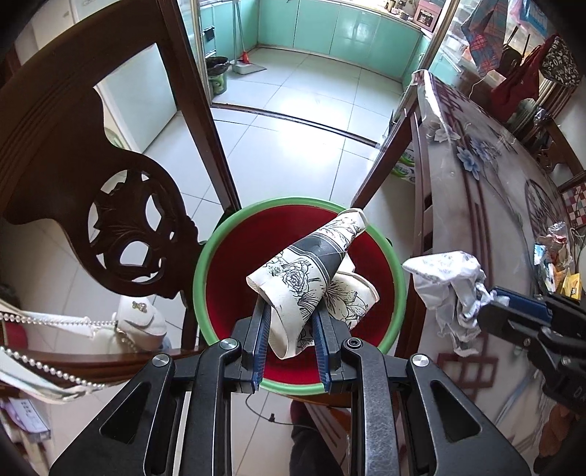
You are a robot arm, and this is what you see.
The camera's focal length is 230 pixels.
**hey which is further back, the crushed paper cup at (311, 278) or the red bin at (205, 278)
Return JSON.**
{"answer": "red bin"}

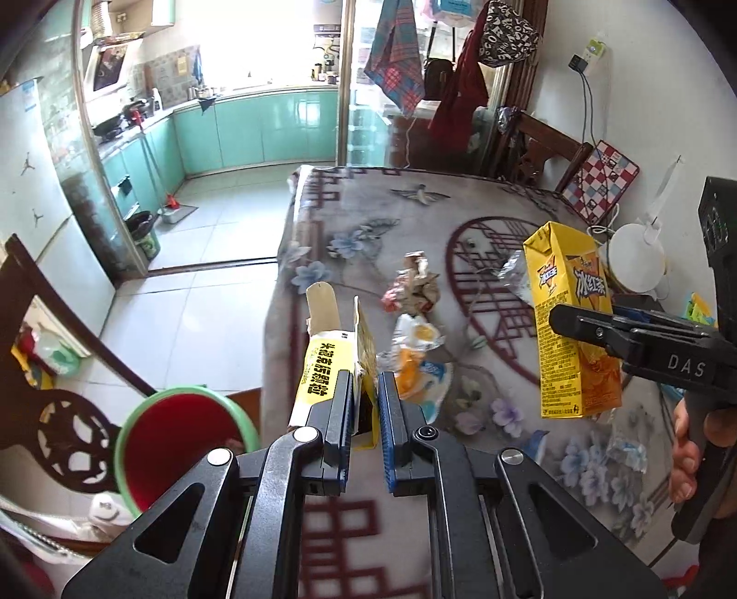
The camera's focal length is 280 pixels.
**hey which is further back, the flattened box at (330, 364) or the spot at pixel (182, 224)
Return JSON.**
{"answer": "spot at pixel (182, 224)"}

